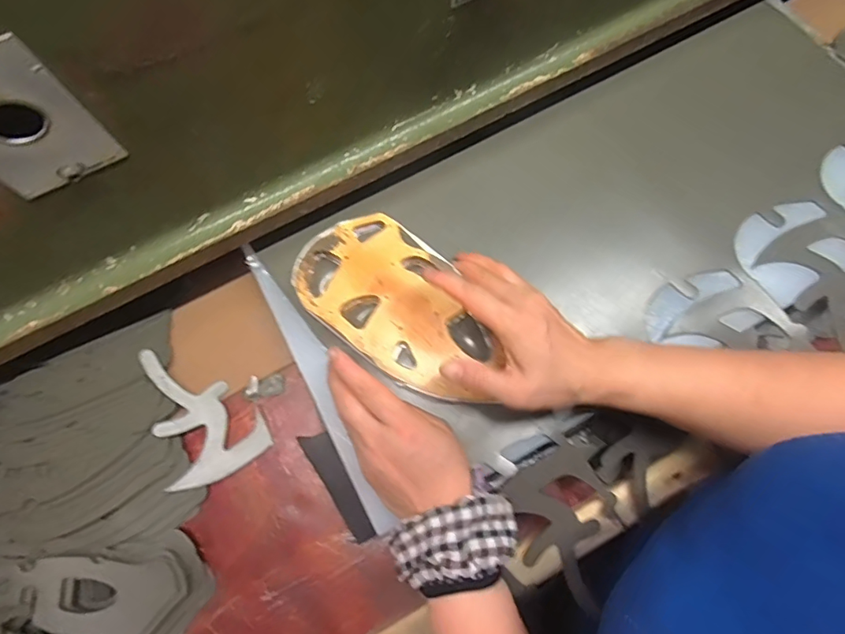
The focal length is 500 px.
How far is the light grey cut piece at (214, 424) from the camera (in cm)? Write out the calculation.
Opposite edges: (147, 349), (181, 491)
Actual size ≈ 13.0 cm
Apparent size = √((181 − 147)² + (491 − 349)²) = 146 px
Distance = focal length × actual size ÷ apparent size = 500 × 13.0 ÷ 146 = 44.5 cm
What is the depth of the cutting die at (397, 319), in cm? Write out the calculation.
Opposite edges: (301, 251), (492, 402)
Actual size ≈ 20.0 cm
Apparent size = √((492 − 301)² + (402 − 251)²) = 243 px
Distance = focal length × actual size ÷ apparent size = 500 × 20.0 ÷ 243 = 41.2 cm
